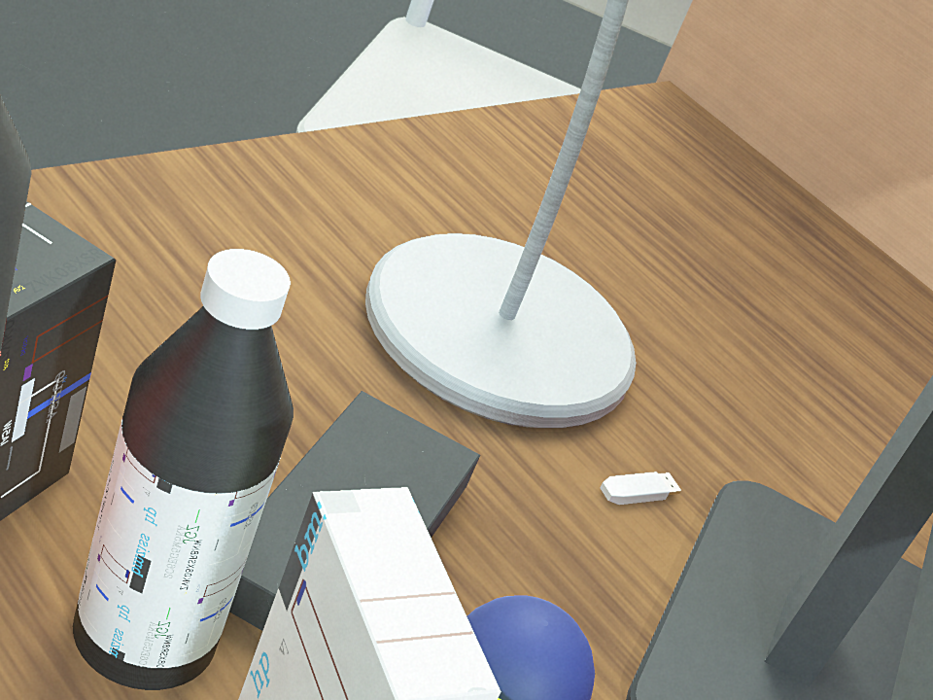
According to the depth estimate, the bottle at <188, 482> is 56.4 centimeters from the camera.
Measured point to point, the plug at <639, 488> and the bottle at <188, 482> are 33.6 centimeters apart.
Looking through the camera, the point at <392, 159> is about 103.5 centimeters away.
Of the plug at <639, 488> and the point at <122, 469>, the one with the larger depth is the plug at <639, 488>.
